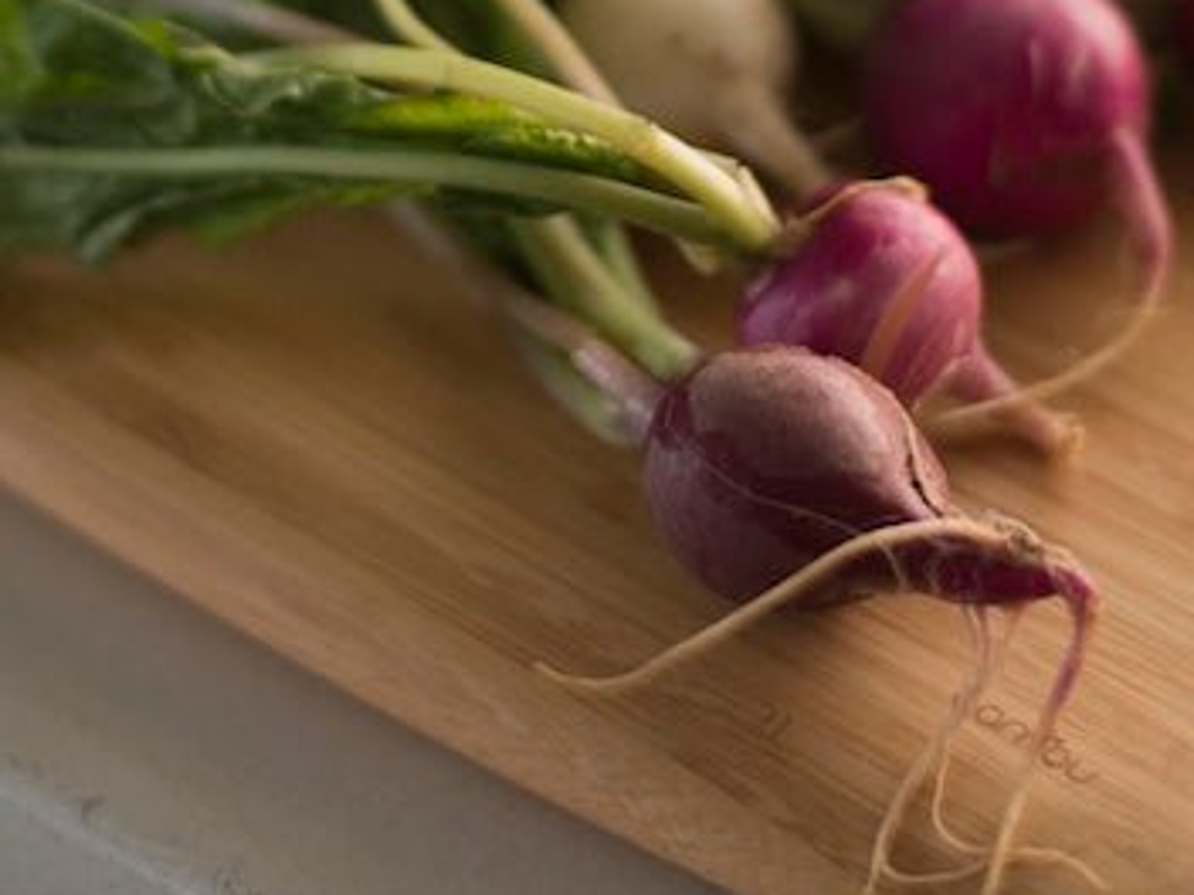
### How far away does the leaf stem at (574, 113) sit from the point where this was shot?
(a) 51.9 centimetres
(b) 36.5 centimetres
(a) 51.9 centimetres

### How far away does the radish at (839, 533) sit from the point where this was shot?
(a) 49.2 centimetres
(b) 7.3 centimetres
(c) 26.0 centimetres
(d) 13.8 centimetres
(a) 49.2 centimetres

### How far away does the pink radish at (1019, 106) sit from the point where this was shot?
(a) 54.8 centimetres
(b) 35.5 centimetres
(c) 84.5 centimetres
(a) 54.8 centimetres

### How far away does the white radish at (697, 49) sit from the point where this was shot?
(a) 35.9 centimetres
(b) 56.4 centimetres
(b) 56.4 centimetres

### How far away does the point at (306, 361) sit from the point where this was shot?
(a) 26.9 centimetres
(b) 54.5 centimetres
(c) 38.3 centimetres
(b) 54.5 centimetres

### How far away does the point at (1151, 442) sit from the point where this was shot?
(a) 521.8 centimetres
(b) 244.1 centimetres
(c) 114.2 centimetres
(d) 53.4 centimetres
(d) 53.4 centimetres

